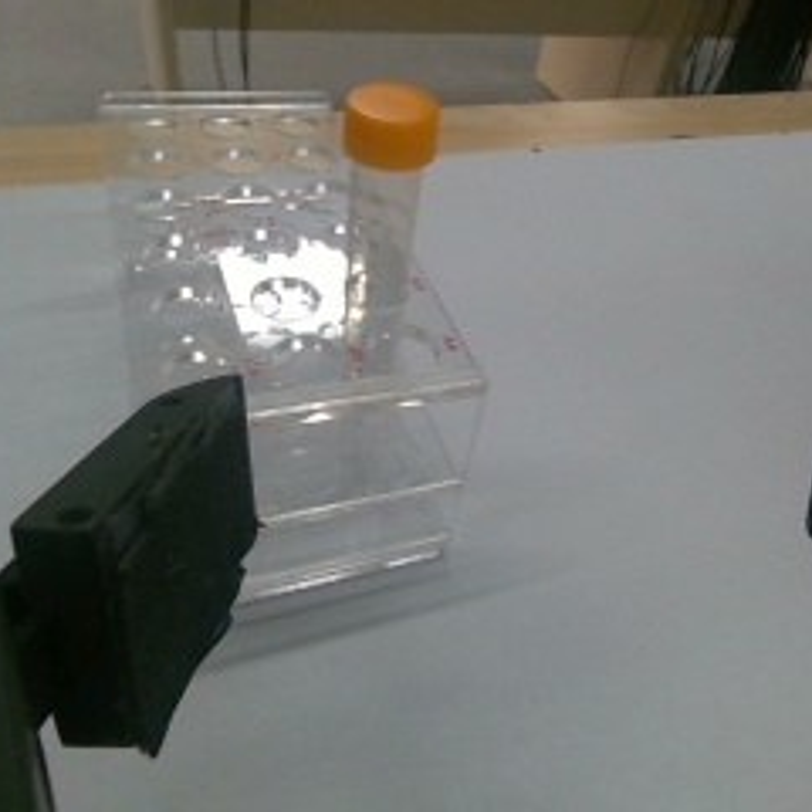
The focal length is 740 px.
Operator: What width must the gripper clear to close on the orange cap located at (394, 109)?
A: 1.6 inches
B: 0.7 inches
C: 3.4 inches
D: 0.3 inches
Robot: B: 0.7 inches
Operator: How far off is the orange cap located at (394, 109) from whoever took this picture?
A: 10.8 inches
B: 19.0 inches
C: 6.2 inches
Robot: C: 6.2 inches
